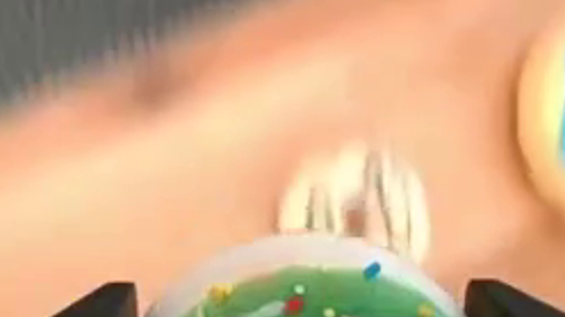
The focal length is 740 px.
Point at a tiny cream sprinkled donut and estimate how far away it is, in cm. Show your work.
Location: (354, 194)
Opposite edges: (294, 181), (426, 210)
Size in pixels = sqrt((426 - 294)^2 + (210 - 181)^2) = 135 px
Physical size: about 4.6 cm
Depth = focal length * physical size / size in pixels = 740 * 4.6 / 135 = 25.2 cm
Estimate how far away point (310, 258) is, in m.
0.091
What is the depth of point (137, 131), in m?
0.232
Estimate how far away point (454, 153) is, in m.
0.252
